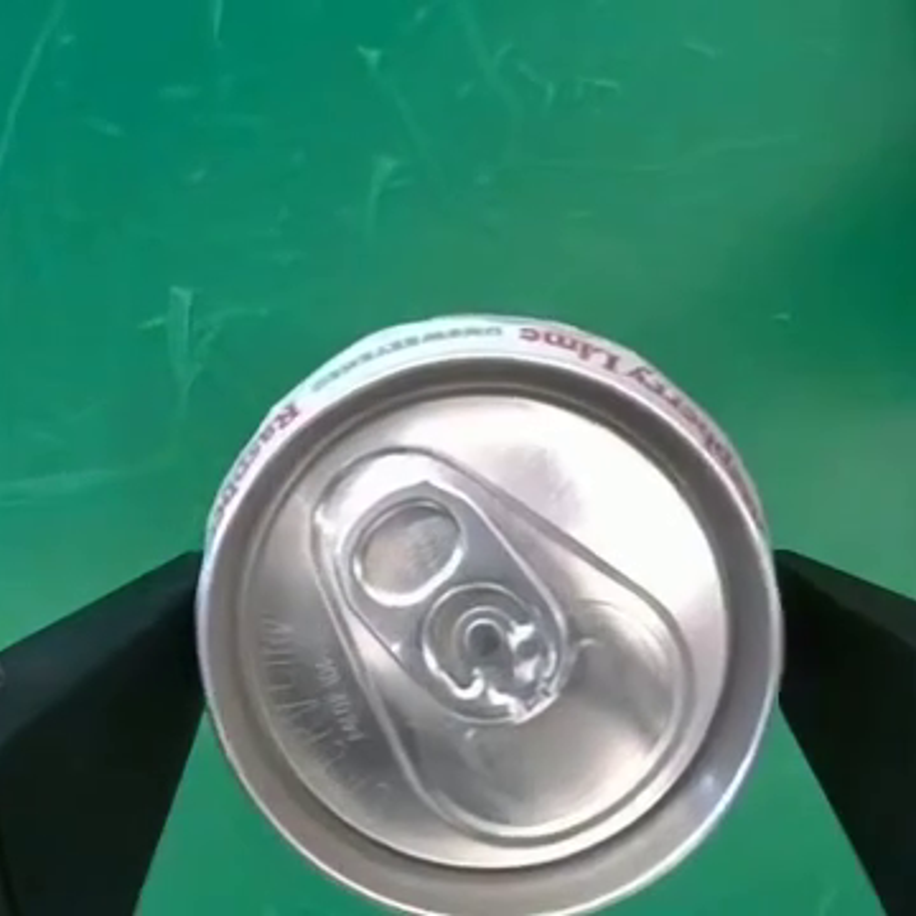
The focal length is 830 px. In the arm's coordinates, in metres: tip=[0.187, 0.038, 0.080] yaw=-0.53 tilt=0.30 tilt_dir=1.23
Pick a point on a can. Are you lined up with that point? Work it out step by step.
Can: pixel (492, 619)
Going straight down, the gripper lands at: (508, 594)
Gap right in the image ≈ -0.002 m
Gap up in the image ≈ 0.002 m
Image right, in the arm's axes = (cos(yaw), sin(yaw)) = (cos(-0.53), sin(-0.53)) = (0.863, -0.506)
Image up, in the arm's axes = (-sin(yaw), cos(yaw)) = (0.506, 0.863)
Move = gap right · image right + gap up · image up = -0.002 · (0.863, -0.506) + 0.002 · (0.506, 0.863) = (-0.001, 0.003) m
Goal = tip + move = (0.187, 0.038) + (-0.001, 0.003) = (0.186, 0.041) m
Length of the move = √((-0.001)² + 0.003²) = 0.003 m
Lined up (within 0.02 m)? 0.003 < 0.02, so yes
